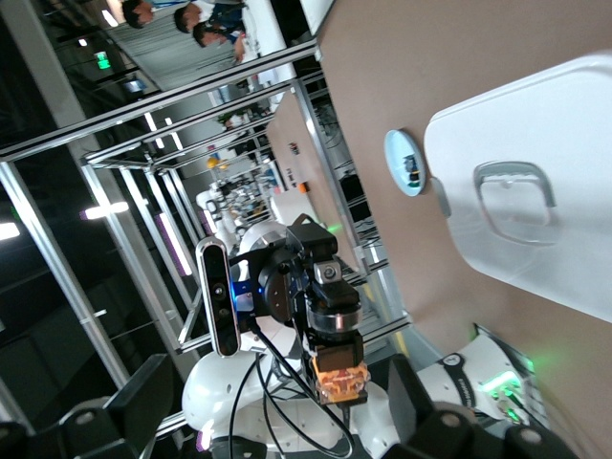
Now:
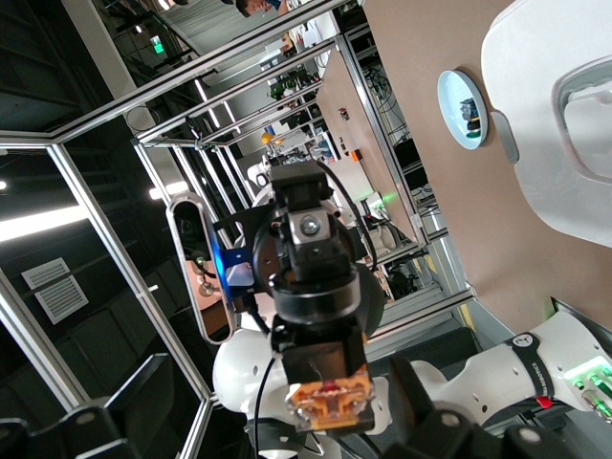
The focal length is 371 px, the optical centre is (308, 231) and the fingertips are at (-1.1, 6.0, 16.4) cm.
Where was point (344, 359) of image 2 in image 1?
[353, 355]
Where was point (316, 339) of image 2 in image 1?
[337, 343]
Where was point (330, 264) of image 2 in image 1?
[348, 297]
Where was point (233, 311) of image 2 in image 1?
[239, 331]
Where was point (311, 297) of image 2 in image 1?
[334, 317]
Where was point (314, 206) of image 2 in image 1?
[329, 259]
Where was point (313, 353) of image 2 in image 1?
[335, 352]
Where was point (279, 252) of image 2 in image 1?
[296, 287]
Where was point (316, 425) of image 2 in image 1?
[332, 399]
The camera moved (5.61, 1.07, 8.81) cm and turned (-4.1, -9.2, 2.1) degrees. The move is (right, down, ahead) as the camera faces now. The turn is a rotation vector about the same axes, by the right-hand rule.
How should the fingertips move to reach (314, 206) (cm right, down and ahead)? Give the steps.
Match in image 1: (329, 259)
Lens distortion: small
Without the rotation = (329, 259) rotated by (4.1, 9.2, -2.1) degrees = (390, 231)
Disparity in x = 390 - 314 = 76 px
Pixels from centre = 390 - 308 = 82 px
Depth = (focal length × move right - pixels from centre × move ahead) / disparity = (371 × 5.61 - 82 × 8.81) / 76 = (2081.31 - 722.42) / 76 = 1358.89 / 76 = 17.9 cm
Right of the camera = (x - centre x) × depth / focal length = (314 - 308) × 17.9 / 371 = 0.3 cm
Down from the camera = (y - centre y) × depth / focal length = (206 - 231) × 17.9 / 371 = -1.2 cm
Offset = (right, down, depth) - fingertips = (0.3, -1.2, 17.9) - (-1.1, 6.0, 16.4) = (1.4, -7.2, 1.5) cm
Would the fingertips close on that exact spot? no
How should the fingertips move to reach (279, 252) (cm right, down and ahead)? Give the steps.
Match in image 1: (296, 287)
Lens distortion: small
Without the rotation = (296, 287) rotated by (4.1, 9.2, -2.1) degrees = (357, 260)
Disparity in x = 357 - 279 = 78 px
Pixels from centre = 357 - 308 = 49 px
Depth = (focal length × move right - pixels from centre × move ahead) / disparity = (371 × 5.61 - 49 × 8.81) / 78 = (2081.31 - 431.69) / 78 = 1649.62 / 78 = 21.1 cm
Right of the camera = (x - centre x) × depth / focal length = (279 - 308) × 21.1 / 371 = -1.6 cm
Down from the camera = (y - centre y) × depth / focal length = (252 - 231) × 21.1 / 371 = 1.2 cm
Offset = (right, down, depth) - fingertips = (-1.6, 1.2, 21.1) - (-1.1, 6.0, 16.4) = (-0.5, -4.8, 4.7) cm
Would the fingertips close on that exact spot? no
